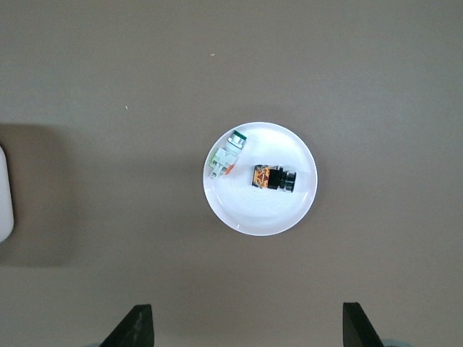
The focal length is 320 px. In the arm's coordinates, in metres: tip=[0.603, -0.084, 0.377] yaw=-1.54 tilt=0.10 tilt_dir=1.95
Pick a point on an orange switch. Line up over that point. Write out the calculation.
Orange switch: pixel (275, 178)
Spot straight below the gripper: (280, 194)
Error right in the image ≈ -0.006 m
Error up in the image ≈ 0.029 m
Image right, in the arm's axes = (cos(yaw), sin(yaw)) = (cos(-1.54), sin(-1.54)) = (0.031, -1.000)
Image up, in the arm's axes = (-sin(yaw), cos(yaw)) = (1.000, 0.031)
Move = error right × image right + error up × image up = -0.006 × (0.031, -1.000) + 0.029 × (1.000, 0.031) = (0.029, 0.007) m
New position = tip + move = (0.603, -0.084) + (0.029, 0.007) = (0.632, -0.077) m
Distance to move = √(0.029² + 0.007²) = 0.030 m
Lined up to begin with (within 0.02 m)? 0.030 ≥ 0.02, so no
